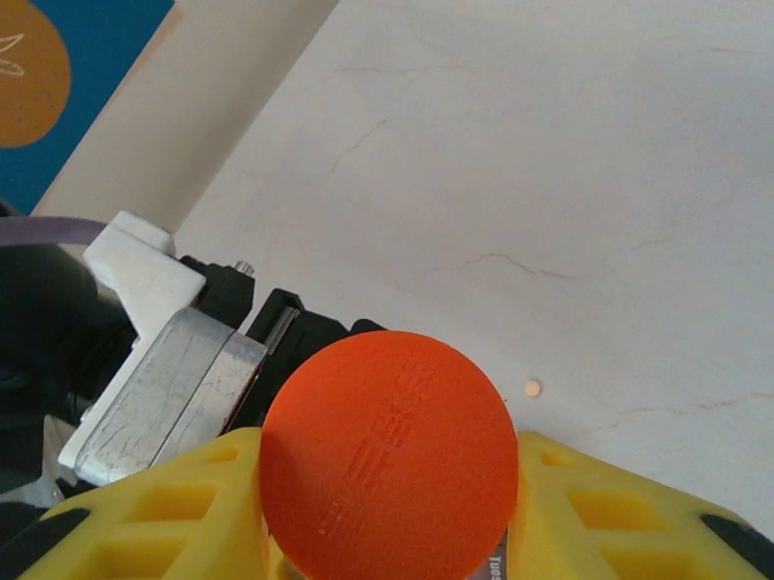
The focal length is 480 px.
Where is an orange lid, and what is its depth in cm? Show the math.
Pixel: (391, 458)
Edges: (260, 455), (517, 455)
Span in pixels = 517 - 260 = 257 px
Physical span ≈ 4.6 cm
Distance = focal length * physical span / span in pixels = 480 * 4.6 / 257 = 8.6 cm
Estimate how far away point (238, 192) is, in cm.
59.6
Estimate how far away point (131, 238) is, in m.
0.119
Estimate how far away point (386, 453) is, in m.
0.085
